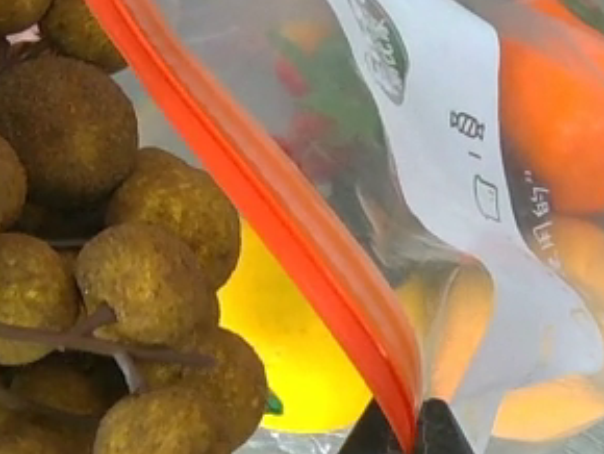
Query: Tell me how far it is between the spot at pixel (48,65) and the spot at pixel (221,153). (in centimetres) Format: JSON
Result: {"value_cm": 3.6}
Query: Tell me the distance from the camera to the spot at pixel (51,346). (in centimetres) Format: JSON
Result: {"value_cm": 12.1}
Query: i need the depth for the spot at pixel (65,61)
(in centimetres) Format: JSON
Result: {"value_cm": 13.9}
Query: The spot at pixel (498,448) is how far from the camera in centimetres? Format: JSON
Result: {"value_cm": 33.7}
Query: Can you tell how far the spot at pixel (5,9) is from the camera in centimetres? Format: JSON
Result: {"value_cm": 13.7}
Query: Need depth of the spot at pixel (246,159) from the camera. (in centimetres) Format: JSON
Result: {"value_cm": 12.0}
Query: distance the spot at pixel (51,346) and the spot at pixel (246,159)
(in centimetres) Format: JSON
Result: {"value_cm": 3.8}
